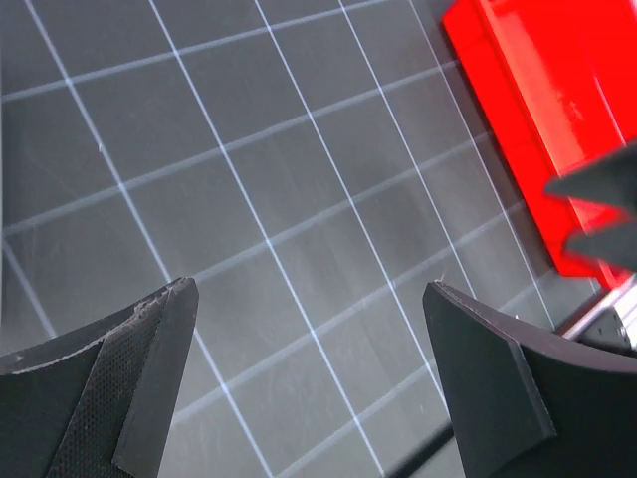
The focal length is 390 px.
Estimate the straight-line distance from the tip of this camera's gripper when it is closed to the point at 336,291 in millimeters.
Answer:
289

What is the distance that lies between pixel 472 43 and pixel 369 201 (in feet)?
0.829

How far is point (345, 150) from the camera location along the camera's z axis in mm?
457

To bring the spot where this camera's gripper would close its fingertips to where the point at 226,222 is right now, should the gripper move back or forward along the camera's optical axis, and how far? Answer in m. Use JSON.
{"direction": "forward", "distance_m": 0.249}

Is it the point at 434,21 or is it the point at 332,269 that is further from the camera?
the point at 434,21

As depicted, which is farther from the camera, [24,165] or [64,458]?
[24,165]

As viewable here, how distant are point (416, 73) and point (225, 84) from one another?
0.251m

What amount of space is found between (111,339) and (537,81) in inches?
27.14

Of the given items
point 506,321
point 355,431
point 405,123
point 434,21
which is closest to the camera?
point 506,321

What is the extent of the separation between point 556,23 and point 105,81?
66.8 centimetres

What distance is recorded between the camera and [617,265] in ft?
0.786

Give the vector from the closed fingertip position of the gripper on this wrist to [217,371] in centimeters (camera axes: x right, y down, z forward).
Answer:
(-9.6, 10.9, 23.1)

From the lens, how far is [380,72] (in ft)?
1.601

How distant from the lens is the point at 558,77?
0.613 m

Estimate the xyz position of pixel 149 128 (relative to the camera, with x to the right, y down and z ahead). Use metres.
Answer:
(-0.167, -0.110, 0.381)

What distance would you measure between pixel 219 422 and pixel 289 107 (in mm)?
337

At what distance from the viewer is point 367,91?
0.477m

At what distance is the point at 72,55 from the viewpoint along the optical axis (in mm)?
363

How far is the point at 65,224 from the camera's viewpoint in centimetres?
34.6

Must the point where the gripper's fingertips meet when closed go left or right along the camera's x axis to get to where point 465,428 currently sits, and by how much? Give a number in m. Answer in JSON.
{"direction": "right", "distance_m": 0.045}

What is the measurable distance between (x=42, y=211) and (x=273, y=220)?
20.9 cm

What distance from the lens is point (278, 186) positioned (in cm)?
42.3

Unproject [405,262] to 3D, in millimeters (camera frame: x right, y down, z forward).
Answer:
(104, 26, 471)

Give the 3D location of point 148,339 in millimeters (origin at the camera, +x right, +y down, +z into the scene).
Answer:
(-46, 27, 105)

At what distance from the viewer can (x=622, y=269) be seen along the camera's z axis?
0.239m

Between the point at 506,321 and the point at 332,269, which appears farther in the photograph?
the point at 332,269

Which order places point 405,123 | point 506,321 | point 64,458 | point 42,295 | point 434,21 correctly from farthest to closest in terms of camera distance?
point 434,21, point 405,123, point 42,295, point 506,321, point 64,458
